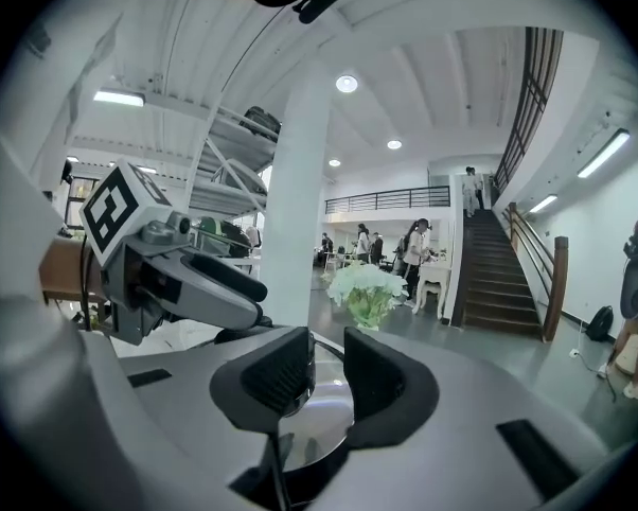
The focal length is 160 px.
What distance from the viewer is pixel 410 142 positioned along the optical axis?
17.645ft

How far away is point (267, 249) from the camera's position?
892mm

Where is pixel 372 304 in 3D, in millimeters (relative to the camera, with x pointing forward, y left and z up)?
(325, -114, -106)

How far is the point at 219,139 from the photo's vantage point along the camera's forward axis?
0.903m

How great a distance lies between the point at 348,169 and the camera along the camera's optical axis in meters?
7.797

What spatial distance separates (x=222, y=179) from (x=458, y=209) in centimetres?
261.0

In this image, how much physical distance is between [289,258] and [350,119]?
680.7 cm

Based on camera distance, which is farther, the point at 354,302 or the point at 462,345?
the point at 462,345

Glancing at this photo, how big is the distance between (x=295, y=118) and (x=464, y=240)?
2284 millimetres

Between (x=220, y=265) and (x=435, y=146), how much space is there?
788.5cm

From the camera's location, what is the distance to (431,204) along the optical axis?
521.9 centimetres

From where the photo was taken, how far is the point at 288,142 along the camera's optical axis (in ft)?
2.809

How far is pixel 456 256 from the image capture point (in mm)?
1685

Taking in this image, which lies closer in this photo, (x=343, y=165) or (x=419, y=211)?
(x=419, y=211)

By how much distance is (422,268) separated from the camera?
2.188 meters

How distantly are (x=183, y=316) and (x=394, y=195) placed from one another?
7.350m

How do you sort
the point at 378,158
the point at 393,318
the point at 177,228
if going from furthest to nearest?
the point at 378,158 → the point at 393,318 → the point at 177,228

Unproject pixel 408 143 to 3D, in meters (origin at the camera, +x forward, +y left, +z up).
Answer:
(5.454, -3.824, 4.814)

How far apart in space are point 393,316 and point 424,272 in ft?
2.645

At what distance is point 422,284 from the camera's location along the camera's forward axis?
2.160 m

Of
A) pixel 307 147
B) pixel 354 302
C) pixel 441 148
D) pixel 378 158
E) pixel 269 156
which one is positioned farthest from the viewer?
pixel 378 158

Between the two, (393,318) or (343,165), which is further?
(343,165)

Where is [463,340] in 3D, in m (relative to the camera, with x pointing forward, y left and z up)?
(1.294, -1.600, -0.976)
